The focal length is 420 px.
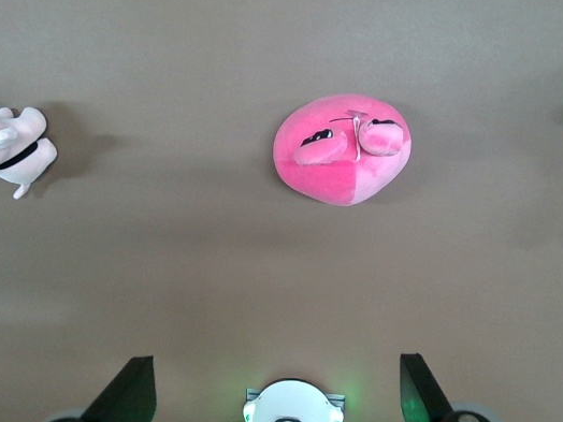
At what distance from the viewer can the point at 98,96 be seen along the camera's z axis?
678mm

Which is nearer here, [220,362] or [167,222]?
[167,222]

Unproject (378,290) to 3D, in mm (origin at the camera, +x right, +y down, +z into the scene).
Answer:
(168, 137, 707)

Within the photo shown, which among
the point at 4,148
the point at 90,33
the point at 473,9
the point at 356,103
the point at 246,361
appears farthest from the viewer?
the point at 246,361

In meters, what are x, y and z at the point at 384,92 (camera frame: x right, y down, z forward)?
(0.155, -0.178, 0.619)

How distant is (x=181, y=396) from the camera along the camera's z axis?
2.695ft

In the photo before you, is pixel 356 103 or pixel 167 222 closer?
pixel 356 103

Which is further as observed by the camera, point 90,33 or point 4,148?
point 90,33

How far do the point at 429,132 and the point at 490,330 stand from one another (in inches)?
14.32

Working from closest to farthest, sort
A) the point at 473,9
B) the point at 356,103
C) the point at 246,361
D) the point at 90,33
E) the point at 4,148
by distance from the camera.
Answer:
the point at 356,103 → the point at 473,9 → the point at 4,148 → the point at 90,33 → the point at 246,361

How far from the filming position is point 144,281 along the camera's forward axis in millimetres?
761

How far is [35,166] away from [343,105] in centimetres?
50.0

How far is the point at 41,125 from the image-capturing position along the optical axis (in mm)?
674

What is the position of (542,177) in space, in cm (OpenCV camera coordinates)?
(40.6, -5.2, 62.1)

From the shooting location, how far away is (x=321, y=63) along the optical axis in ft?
2.033

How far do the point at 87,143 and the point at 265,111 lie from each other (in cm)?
30.4

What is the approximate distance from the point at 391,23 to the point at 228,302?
529mm

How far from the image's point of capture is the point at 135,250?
0.746 meters

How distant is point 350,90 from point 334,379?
51.6 cm

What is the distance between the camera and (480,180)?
24.99 inches

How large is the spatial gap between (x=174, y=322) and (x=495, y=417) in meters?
0.621

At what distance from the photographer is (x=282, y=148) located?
1.881 feet

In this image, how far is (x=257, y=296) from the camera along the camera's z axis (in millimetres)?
740
